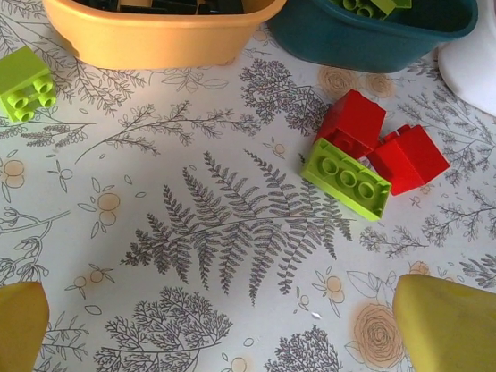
Input: Which horizontal direction in the frame should the gripper slide to get away from the orange tub at (105, 38)?
Output: Right.
Input: keeping the gripper still, which horizontal direction in the frame should the teal tub at (318, 31) go to line up with it?
Output: Left.
Input: Should the gripper be moved down or up in the picture so that it moves away from the teal tub at (318, 31)?
Output: Down.
Input: Hey, if I nudge the gripper 200 mm forward, are the fingertips going to end up past the orange tub at (105, 38)? Reply YES or NO.
Output: YES.
